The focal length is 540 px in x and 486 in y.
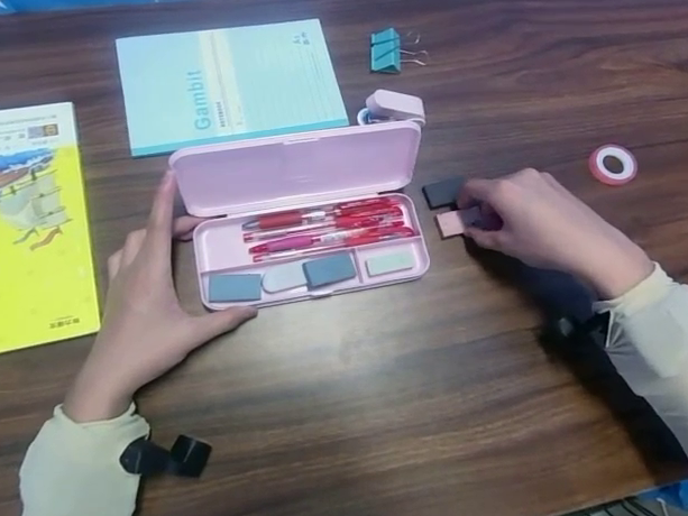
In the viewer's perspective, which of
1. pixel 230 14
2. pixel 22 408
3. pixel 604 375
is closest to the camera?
pixel 22 408

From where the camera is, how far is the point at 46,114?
0.50 metres

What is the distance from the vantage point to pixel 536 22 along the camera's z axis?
0.59 metres

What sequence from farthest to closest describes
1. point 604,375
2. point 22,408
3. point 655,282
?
point 604,375 > point 22,408 > point 655,282

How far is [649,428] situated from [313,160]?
1.272 feet

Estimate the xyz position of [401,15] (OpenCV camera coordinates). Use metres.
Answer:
(0.065, -0.305, 0.578)

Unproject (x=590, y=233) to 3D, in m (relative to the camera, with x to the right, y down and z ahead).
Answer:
(0.185, -0.021, 0.403)

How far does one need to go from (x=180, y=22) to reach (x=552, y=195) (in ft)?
1.39

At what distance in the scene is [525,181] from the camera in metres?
0.43

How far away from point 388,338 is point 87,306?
25.6 centimetres

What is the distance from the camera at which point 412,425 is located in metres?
0.47

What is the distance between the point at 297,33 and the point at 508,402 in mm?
449

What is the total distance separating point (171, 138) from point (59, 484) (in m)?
0.32

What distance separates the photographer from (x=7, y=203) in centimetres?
47.3

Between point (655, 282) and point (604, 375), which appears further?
point (604, 375)

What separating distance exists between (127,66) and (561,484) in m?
0.58

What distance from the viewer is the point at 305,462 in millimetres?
454

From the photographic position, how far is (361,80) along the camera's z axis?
54.4 cm

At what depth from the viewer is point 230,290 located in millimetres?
476

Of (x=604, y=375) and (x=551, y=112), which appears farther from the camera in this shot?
(x=551, y=112)

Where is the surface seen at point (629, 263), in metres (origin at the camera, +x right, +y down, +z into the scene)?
(0.208, 0.004, 0.394)

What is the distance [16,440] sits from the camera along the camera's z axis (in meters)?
0.43
